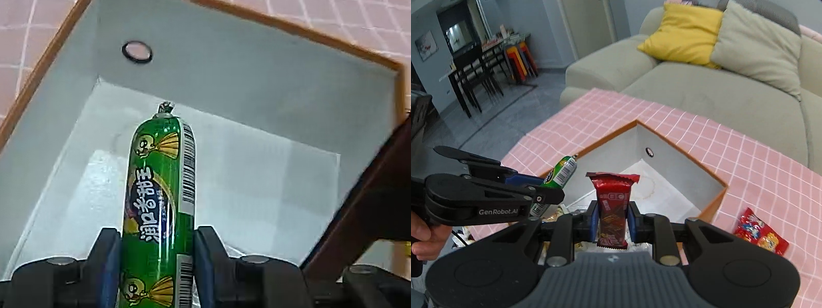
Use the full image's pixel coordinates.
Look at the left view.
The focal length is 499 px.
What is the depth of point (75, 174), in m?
0.35
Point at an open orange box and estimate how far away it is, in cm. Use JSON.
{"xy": [54, 50], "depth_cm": 27.6}
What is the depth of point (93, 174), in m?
0.35
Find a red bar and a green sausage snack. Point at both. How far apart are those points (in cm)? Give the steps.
Red bar: at (394, 176), depth ≈ 14.8 cm
Green sausage snack: at (157, 230), depth ≈ 14.0 cm
Gap across the image ≈ 7.7 cm
Depth gap = 14.8 - 14.0 = 0.8 cm
Total distance = √(gap across the image² + depth gap²) = √(7.7² + 0.8²) = 7.7 cm
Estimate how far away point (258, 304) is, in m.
0.10
